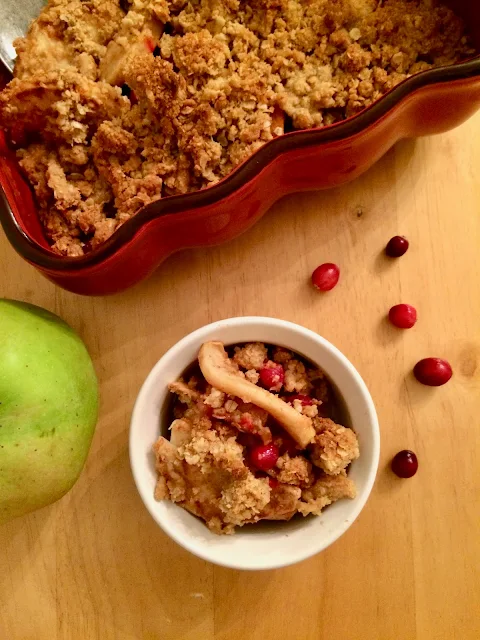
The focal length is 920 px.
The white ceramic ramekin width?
95 millimeters
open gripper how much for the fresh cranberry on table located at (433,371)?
roughly 12 millimeters
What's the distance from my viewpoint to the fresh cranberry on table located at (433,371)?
Roughly 382 millimeters from the viewpoint.
